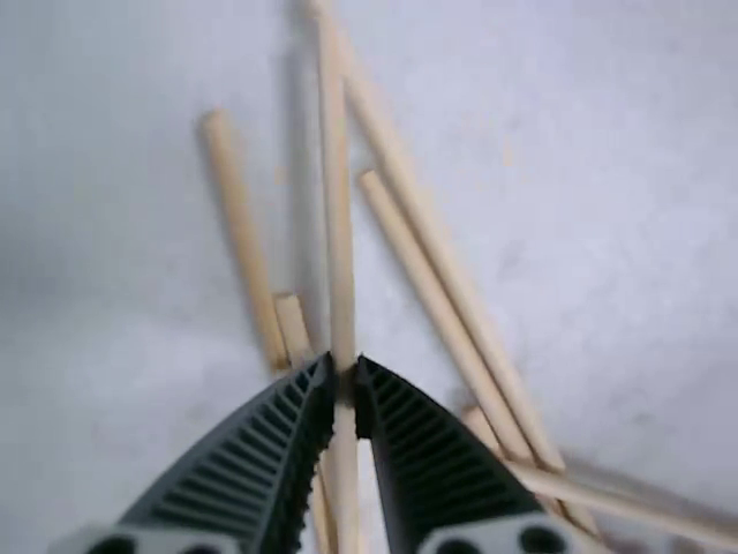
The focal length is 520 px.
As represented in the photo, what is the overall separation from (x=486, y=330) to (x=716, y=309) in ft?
0.187

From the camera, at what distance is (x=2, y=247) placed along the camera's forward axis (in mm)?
123

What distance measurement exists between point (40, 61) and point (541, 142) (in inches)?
4.22

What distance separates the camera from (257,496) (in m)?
0.087

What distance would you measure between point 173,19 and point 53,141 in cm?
3.8

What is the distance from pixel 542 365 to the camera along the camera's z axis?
0.433 feet

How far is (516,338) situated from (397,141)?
2.22 inches

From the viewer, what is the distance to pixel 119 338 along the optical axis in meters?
0.131

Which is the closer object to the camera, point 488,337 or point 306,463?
point 306,463

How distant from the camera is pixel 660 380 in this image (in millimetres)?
135

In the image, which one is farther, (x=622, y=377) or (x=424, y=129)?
(x=622, y=377)

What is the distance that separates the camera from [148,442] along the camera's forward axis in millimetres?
142

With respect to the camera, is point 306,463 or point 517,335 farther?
point 517,335

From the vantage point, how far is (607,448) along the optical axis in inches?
5.55

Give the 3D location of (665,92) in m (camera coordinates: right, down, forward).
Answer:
(0.062, -0.038, 0.110)

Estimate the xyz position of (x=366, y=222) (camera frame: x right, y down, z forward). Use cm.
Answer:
(-0.1, -1.3, 12.1)

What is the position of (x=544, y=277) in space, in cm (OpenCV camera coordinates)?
(4.2, 0.0, 12.4)

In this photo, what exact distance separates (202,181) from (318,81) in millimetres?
34

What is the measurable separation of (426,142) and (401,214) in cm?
1.7

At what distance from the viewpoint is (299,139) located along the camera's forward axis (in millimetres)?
114

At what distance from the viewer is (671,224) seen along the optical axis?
12.1cm
